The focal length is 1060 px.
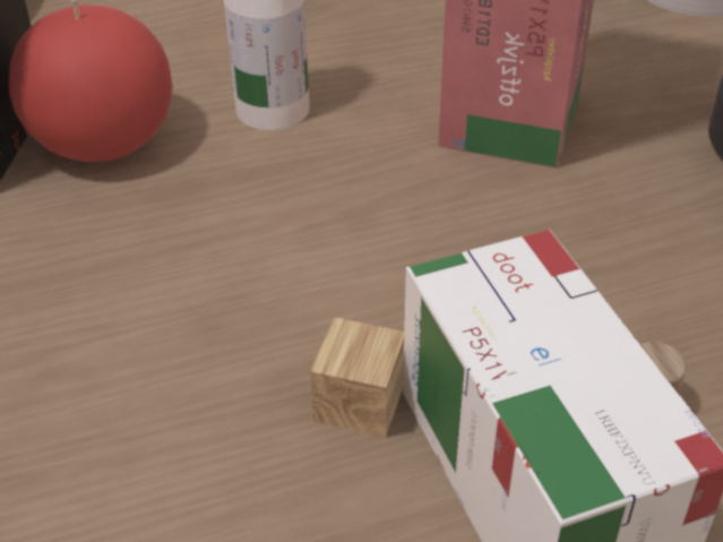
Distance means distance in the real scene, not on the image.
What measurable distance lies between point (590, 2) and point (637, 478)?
0.305 m

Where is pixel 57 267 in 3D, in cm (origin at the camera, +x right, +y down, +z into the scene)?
(-14.8, -0.2, 51.7)

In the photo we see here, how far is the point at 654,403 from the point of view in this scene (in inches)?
13.94

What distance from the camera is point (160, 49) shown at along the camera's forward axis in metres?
0.557

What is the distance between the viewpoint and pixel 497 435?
1.165 ft

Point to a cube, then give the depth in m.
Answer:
(358,377), 0.421 m

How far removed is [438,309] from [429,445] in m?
0.075

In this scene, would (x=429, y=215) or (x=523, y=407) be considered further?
(x=429, y=215)

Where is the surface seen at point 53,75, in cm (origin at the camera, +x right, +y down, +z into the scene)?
(-15.2, -9.7, 52.4)

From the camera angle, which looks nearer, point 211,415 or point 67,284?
point 211,415

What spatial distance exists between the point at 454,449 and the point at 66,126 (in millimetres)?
265

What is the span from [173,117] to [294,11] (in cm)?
10.1

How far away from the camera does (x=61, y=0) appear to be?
71.1cm

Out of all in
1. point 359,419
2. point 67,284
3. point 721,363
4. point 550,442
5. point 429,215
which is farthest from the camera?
point 429,215

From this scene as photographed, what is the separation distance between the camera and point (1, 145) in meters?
0.564

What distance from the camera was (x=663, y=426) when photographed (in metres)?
0.347

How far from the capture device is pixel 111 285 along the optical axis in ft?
1.664

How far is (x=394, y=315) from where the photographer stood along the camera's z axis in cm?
49.1
